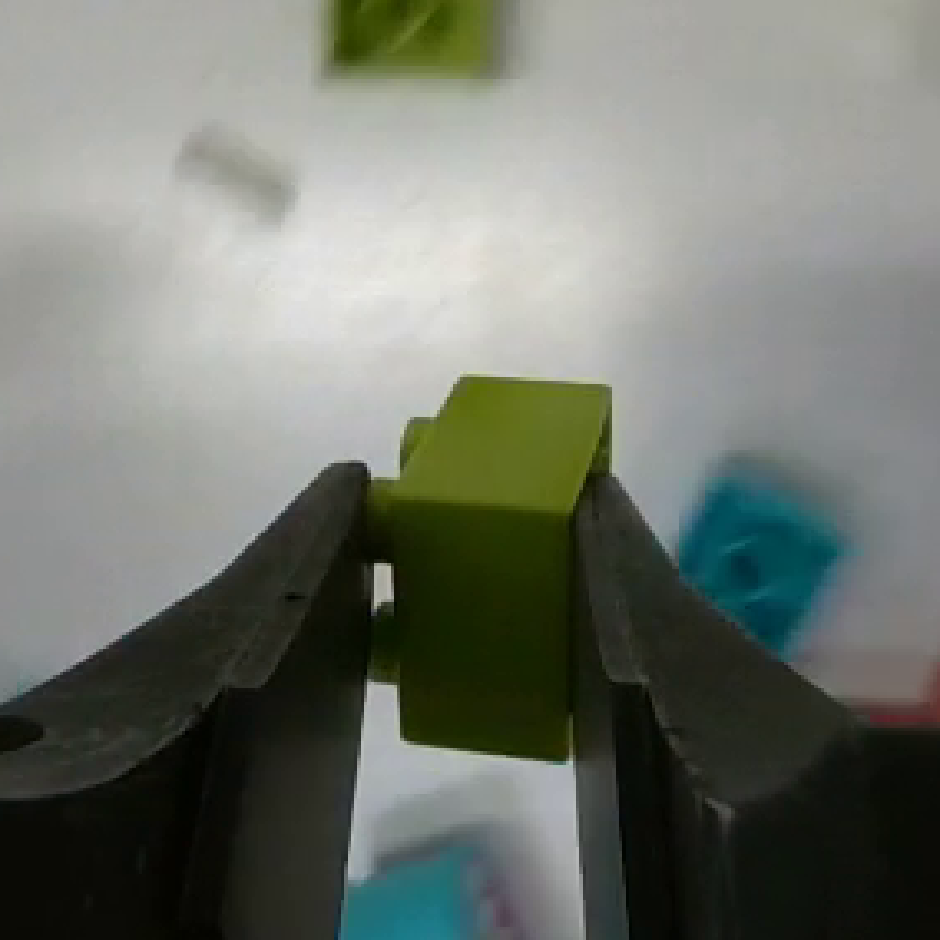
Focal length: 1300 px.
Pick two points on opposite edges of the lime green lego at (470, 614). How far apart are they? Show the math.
Real size ≈ 4.6 cm
Endpoints: (454, 746), (501, 378)
Size in the image = √((501 − 454)² + (746 − 378)²) = 371 px
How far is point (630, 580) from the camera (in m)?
0.11
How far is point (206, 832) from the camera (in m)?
0.07
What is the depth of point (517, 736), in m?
0.14
